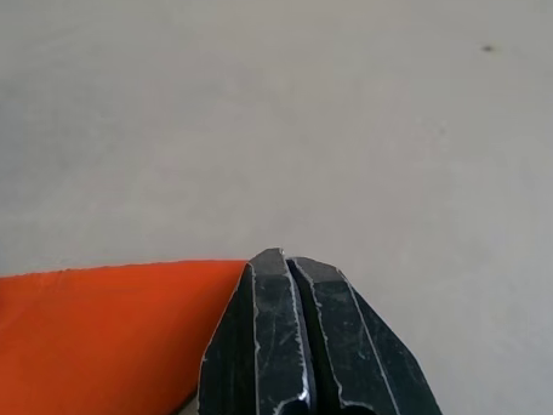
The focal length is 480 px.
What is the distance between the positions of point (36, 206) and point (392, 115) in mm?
104

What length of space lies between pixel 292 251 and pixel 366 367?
2.01 inches

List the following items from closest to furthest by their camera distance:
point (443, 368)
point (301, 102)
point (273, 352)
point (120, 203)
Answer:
point (273, 352), point (443, 368), point (120, 203), point (301, 102)

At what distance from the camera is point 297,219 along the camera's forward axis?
0.12 meters

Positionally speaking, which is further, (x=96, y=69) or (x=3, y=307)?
(x=96, y=69)

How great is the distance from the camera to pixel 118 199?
12.1 centimetres

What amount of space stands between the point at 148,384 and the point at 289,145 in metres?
0.08

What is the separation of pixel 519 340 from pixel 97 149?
11.6 centimetres

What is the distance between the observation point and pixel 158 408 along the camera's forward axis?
8.4cm

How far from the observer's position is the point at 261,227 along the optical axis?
116 mm

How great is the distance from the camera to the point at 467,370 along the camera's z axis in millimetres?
96

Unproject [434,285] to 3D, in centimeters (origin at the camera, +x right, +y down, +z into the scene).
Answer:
(3.6, 1.8, 10.8)

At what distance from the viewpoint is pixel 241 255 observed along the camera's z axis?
0.11 meters

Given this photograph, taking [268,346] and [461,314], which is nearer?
[268,346]

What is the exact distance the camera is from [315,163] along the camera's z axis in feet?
0.43

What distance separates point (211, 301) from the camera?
3.80 inches

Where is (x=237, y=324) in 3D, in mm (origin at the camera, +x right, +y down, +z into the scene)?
(-6, 17, 70)

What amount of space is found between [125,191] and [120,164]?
0.01m

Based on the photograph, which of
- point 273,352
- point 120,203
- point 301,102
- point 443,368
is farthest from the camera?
point 301,102

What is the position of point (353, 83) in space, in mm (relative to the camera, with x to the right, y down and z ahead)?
(25, -41, 156)

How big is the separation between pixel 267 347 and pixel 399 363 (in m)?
0.02

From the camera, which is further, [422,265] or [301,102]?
[301,102]

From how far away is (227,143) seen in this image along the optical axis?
0.448 ft
